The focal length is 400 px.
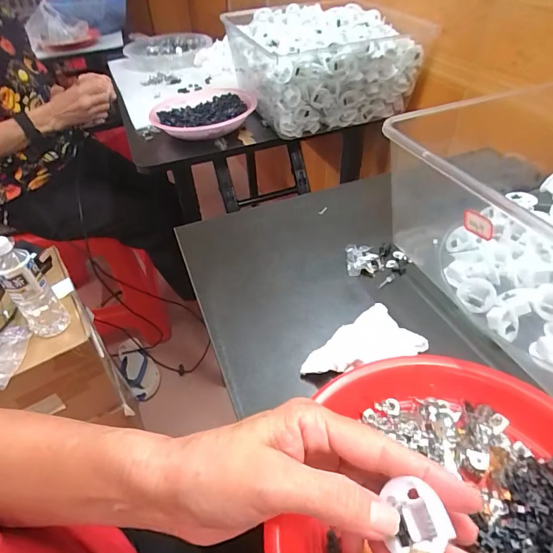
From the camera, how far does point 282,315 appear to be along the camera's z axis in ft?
1.310

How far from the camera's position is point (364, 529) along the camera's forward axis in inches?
6.98

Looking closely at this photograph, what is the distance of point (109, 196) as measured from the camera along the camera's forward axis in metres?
0.928

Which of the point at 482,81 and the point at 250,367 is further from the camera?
the point at 482,81

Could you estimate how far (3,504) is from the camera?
252 mm

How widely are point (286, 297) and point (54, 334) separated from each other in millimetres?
531

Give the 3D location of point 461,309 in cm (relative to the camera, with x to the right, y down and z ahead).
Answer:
(17.9, 3.1, 39.1)

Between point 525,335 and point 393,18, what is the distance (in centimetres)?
60.2

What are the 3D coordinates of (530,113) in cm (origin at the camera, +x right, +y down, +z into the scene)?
(36.5, -23.5, 57.5)

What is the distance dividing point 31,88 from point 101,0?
509 millimetres

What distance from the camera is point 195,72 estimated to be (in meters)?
0.903

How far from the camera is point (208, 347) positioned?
3.954ft

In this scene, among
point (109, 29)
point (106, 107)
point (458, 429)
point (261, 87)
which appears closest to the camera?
point (458, 429)

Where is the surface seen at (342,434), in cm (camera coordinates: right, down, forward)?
(3.3, 7.8, 20.1)

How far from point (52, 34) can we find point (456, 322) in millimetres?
1318

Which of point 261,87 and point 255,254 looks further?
point 261,87

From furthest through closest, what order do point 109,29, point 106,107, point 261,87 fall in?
point 109,29, point 106,107, point 261,87

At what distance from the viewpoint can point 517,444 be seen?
294 millimetres

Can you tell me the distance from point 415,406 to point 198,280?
24.9 centimetres

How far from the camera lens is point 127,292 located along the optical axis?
1035 mm

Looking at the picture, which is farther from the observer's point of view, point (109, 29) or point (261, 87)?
point (109, 29)

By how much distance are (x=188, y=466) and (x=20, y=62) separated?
1.033m

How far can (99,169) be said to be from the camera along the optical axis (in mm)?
957
